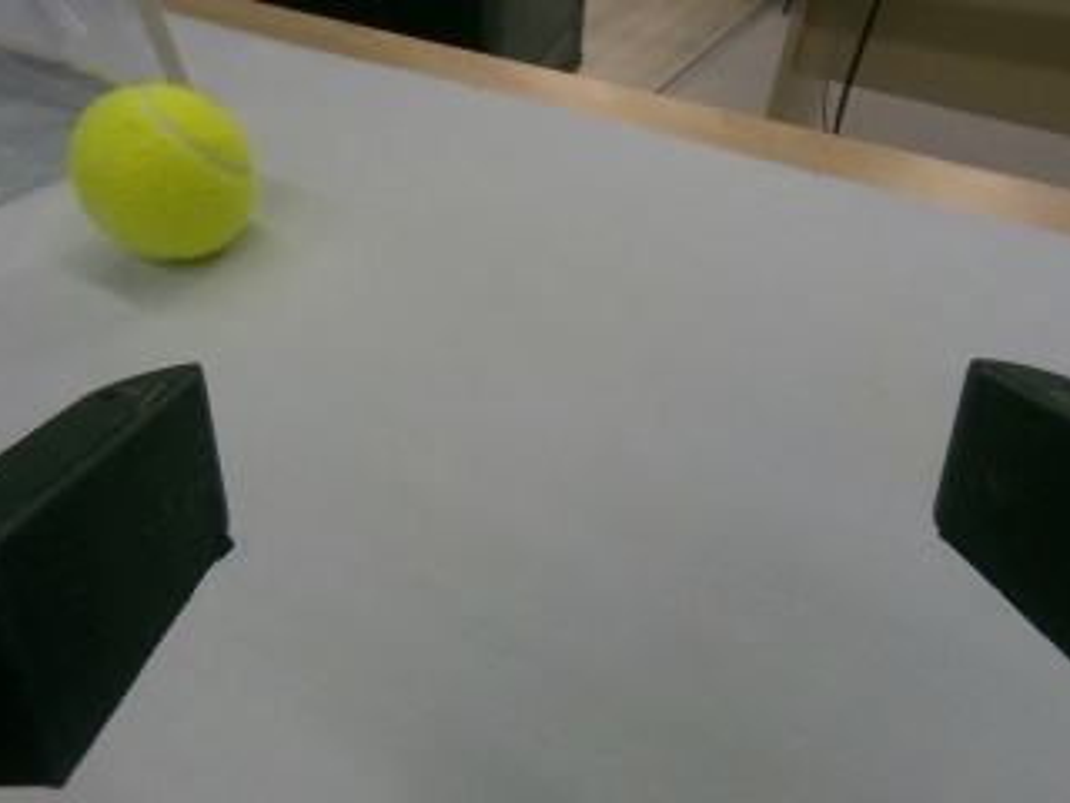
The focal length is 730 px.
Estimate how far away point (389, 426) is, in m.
0.24
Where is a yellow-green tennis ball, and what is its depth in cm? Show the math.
Pixel: (162, 172)
Edges: (103, 230), (221, 112)
Apparent span = sqrt((221 - 103)^2 + (230 - 112)^2) = 167 px
True span: about 6.3 cm
Depth = focal length * true span / apparent span = 730 * 6.3 / 167 = 27.5 cm
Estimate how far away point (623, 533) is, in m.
0.21
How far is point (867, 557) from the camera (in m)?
0.20
